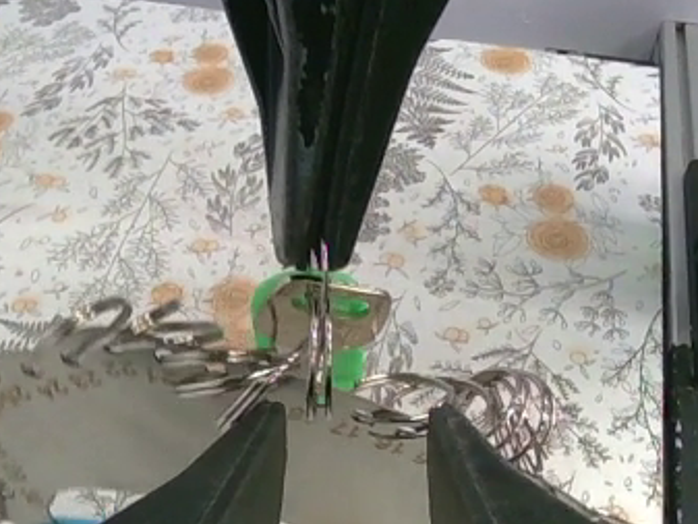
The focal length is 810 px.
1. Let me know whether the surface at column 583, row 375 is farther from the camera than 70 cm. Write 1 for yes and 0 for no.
0
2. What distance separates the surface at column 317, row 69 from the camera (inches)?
4.6 in
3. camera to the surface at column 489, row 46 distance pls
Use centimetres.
67.8 cm
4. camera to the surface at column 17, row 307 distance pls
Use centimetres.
46.4 cm
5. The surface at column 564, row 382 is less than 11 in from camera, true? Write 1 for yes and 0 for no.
0
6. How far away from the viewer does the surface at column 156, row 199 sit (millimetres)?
535 mm
